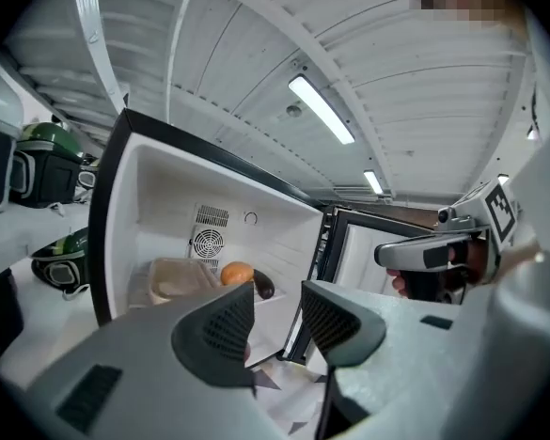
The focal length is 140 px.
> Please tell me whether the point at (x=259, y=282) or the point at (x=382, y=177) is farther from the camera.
Comparing the point at (x=259, y=282) with the point at (x=382, y=177), the object at greater depth is the point at (x=382, y=177).
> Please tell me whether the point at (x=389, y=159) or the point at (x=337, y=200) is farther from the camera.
Comparing the point at (x=389, y=159) with the point at (x=337, y=200), the object at greater depth is the point at (x=337, y=200).
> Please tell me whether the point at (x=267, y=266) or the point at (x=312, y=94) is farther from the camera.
Comparing the point at (x=267, y=266) with the point at (x=312, y=94), the object at greater depth is the point at (x=312, y=94).
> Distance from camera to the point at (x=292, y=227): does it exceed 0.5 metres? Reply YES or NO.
NO
